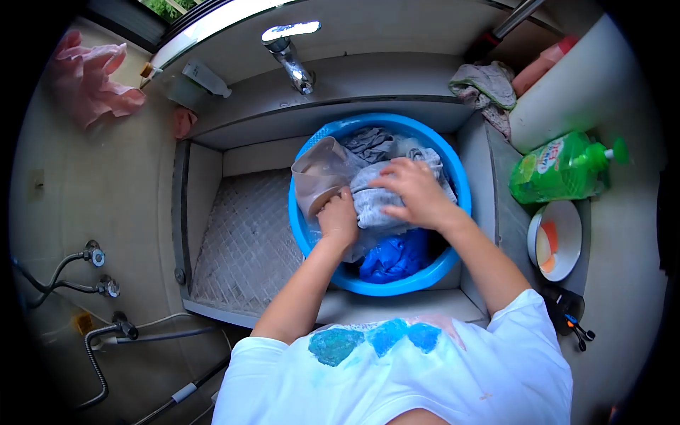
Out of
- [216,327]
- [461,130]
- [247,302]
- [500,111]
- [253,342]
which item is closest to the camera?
[253,342]

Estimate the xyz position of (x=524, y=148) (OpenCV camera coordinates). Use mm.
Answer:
(356, -139, 300)

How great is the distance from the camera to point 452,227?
291 millimetres

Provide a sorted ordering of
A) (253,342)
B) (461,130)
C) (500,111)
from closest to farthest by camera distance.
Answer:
1. (253,342)
2. (500,111)
3. (461,130)

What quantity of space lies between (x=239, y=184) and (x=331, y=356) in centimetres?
56.2

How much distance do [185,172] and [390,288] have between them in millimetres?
592

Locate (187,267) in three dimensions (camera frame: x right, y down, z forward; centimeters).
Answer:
(-42.6, 13.0, 47.4)

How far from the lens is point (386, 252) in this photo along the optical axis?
42.4cm

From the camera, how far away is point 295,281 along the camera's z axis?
1.110 feet

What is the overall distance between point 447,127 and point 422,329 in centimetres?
52.1

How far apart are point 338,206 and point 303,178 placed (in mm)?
92

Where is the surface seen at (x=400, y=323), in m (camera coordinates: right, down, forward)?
(0.086, 0.154, 0.291)

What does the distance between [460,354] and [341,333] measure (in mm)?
154

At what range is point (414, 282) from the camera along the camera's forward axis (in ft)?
1.33

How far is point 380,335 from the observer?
0.840 feet

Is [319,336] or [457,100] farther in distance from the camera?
[457,100]

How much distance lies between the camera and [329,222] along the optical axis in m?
0.42

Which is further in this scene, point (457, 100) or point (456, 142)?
point (456, 142)

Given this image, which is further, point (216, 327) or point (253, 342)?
point (216, 327)

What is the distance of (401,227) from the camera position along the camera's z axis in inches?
16.88

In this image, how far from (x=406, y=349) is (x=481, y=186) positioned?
380 mm

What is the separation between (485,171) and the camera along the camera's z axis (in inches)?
14.86

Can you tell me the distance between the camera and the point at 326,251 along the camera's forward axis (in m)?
0.37
